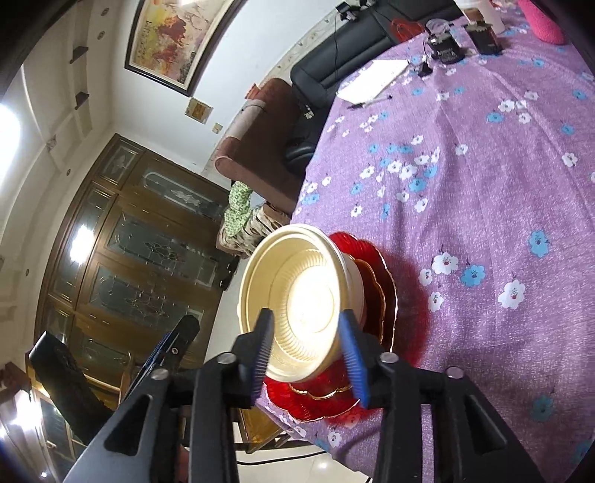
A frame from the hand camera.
From the viewpoint of this photo, the surface at (501, 261) is 5.4 inches away.
The depth at the surface at (195, 119) is 82.2 inches.
The surface at (336, 185) has a depth from the camera of 14.9 inches.
The 3D distance between the surface at (195, 119) and the surface at (336, 185) comes to 101.9 inches.
The camera's distance to the surface at (120, 293) comes out to 86.6 inches.
Straight-line distance, the surface at (501, 261) to the surface at (317, 335): 7.4 inches.
From the surface at (448, 221) to the surface at (320, 376) it is 7.9 inches.
The surface at (320, 376) is at a depth of 8.2 inches.
